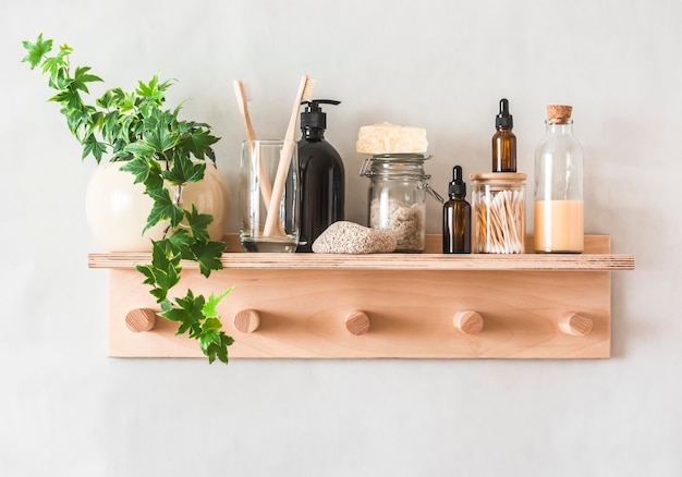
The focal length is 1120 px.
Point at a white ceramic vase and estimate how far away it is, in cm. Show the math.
Position in the image: (134, 207)
Edge pixels: (85, 210), (227, 202)
Size in pixels = √((227 − 85)² + (210 − 202)²) = 142 px
Physical size ≈ 16.0 cm
Depth = focal length × physical size ÷ size in pixels = 1120 × 16.0 ÷ 142 = 126.2 cm
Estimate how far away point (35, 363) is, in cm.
136.4
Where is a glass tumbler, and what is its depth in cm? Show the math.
Position in the image: (269, 196)
Edge pixels: (269, 141), (269, 251)
Size in pixels = 251 − 141 = 110 px
Physical size ≈ 12.5 cm
Depth = focal length × physical size ÷ size in pixels = 1120 × 12.5 ÷ 110 = 127.3 cm
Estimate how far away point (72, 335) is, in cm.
136.5
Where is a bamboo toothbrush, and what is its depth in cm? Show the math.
Position in the image: (287, 156)
Edge pixels: (266, 235), (306, 76)
Size in pixels = √((306 − 266)² + (235 − 76)²) = 164 px
Physical size ≈ 18.6 cm
Depth = focal length × physical size ÷ size in pixels = 1120 × 18.6 ÷ 164 = 127.0 cm
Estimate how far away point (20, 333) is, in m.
1.363
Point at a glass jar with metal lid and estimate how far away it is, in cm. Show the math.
Position in the image: (399, 197)
Edge pixels: (389, 154), (411, 252)
Size in pixels = √((411 − 389)² + (252 − 154)²) = 100 px
Physical size ≈ 11.7 cm
Depth = focal length × physical size ÷ size in pixels = 1120 × 11.7 ÷ 100 = 131.0 cm
